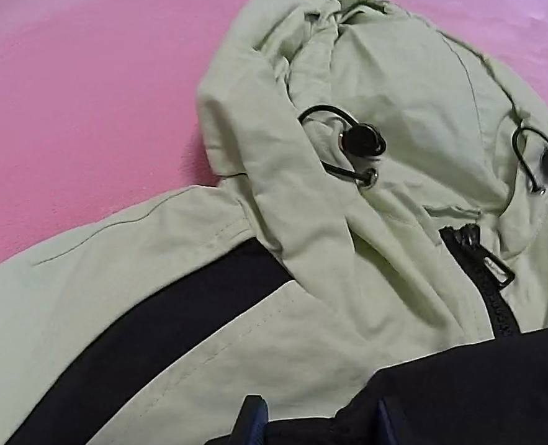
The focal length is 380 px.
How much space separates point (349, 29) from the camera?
0.754 ft

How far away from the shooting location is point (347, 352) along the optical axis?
116 millimetres

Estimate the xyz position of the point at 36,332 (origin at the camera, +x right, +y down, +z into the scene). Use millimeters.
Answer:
(-89, 35, 117)

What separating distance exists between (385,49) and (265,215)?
14.2 cm

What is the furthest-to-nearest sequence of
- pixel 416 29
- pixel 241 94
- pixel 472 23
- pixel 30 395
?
pixel 472 23 > pixel 416 29 > pixel 241 94 > pixel 30 395

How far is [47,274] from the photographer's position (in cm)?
13.3

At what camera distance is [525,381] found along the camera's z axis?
109mm

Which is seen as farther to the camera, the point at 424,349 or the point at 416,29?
the point at 416,29

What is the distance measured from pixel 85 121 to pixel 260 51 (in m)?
0.111

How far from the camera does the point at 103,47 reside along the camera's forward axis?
277 millimetres

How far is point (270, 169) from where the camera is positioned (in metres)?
0.143

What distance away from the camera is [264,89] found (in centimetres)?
15.9

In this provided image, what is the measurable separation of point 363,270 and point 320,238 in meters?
0.019

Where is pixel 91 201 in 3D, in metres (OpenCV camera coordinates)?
(-0.088, -0.014, 0.170)

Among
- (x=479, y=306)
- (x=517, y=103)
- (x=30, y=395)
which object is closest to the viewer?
(x=30, y=395)

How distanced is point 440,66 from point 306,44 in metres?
0.081

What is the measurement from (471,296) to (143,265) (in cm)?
12.6

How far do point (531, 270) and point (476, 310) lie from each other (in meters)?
0.042

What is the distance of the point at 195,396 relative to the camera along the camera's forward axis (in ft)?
0.343

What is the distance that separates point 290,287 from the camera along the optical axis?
12.6 centimetres

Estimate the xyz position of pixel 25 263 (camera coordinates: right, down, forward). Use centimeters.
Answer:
(-10.6, 1.1, 13.7)

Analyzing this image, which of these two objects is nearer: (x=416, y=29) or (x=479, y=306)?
(x=479, y=306)

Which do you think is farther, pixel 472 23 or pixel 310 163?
pixel 472 23
